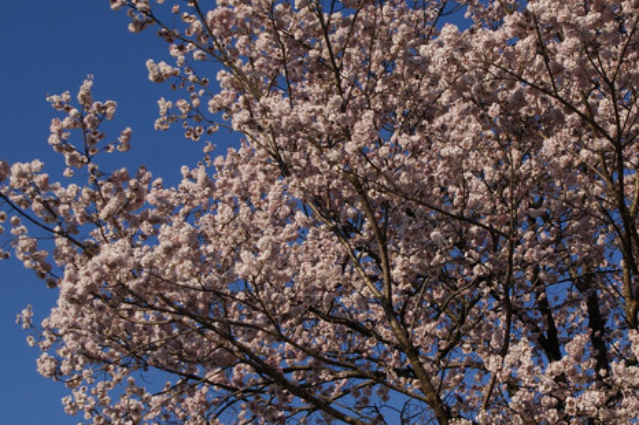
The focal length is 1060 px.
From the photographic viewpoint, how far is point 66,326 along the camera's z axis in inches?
387

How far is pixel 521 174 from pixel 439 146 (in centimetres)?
86

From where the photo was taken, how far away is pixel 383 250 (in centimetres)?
980

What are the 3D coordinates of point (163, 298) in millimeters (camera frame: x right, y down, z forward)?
(-1326, 732, 9077)

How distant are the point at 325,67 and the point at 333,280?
96.7 inches

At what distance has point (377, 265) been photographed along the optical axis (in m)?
11.0

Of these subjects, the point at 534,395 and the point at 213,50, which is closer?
the point at 534,395

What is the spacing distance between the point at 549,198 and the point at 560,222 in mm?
283

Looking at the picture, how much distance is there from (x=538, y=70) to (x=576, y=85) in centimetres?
52

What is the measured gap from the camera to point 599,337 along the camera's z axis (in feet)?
35.0

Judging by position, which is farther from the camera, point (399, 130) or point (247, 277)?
point (399, 130)

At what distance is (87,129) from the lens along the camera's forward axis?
10.1 meters

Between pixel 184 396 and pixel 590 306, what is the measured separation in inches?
177

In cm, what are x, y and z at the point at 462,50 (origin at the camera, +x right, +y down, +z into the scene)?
(134, -151, 996)

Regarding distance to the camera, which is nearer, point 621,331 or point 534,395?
point 534,395

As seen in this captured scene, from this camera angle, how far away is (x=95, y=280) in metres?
8.92

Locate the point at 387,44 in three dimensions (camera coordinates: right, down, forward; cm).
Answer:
(73, -179, 1141)

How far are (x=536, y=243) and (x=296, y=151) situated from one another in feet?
8.29

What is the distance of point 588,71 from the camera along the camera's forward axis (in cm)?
963

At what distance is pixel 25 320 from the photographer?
10.4 m

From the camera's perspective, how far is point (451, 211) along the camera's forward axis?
1094 cm
